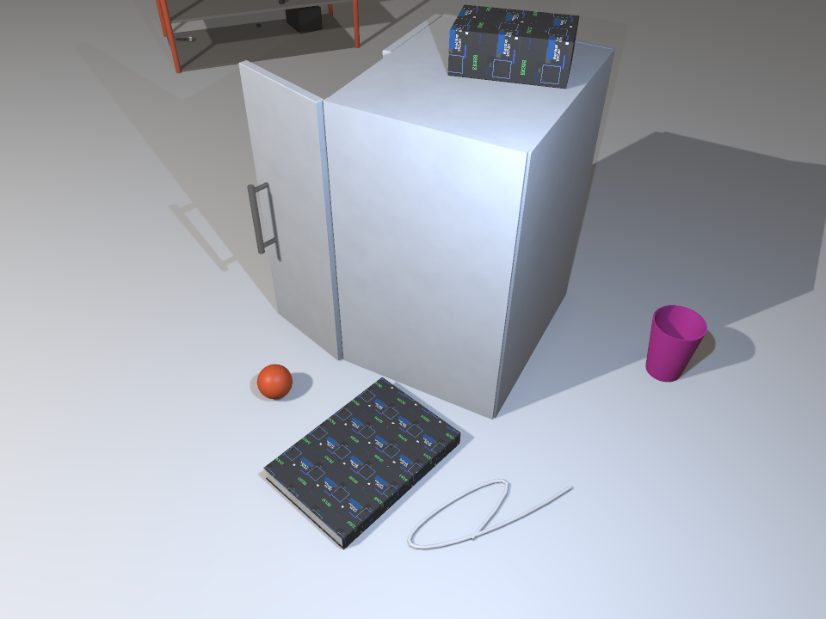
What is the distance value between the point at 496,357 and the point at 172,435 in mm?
517

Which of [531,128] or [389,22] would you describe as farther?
[389,22]

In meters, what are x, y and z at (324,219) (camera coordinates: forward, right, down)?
(1.039, -0.128, -0.131)

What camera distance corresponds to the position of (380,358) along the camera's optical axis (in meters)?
1.185

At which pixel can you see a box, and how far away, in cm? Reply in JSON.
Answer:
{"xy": [512, 45], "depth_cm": 93.1}

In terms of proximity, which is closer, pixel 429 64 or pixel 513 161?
pixel 513 161

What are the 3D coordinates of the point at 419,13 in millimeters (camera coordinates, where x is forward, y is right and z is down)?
(2484, 22, -1029)

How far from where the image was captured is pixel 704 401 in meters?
1.176

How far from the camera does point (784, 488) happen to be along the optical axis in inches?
41.38

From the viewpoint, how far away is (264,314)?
4.342ft

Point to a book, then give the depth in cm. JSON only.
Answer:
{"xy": [361, 460], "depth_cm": 104.9}

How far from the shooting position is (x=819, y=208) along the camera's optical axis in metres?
1.602

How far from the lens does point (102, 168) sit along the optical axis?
66.89 inches

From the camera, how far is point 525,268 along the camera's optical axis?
3.250 feet

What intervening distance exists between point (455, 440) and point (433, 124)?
1.569 ft

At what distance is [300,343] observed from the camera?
1.267 meters

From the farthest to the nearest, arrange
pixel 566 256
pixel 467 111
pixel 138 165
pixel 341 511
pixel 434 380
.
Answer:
pixel 138 165, pixel 566 256, pixel 434 380, pixel 341 511, pixel 467 111

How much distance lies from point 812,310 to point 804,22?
159.4cm

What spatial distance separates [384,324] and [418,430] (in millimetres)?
174
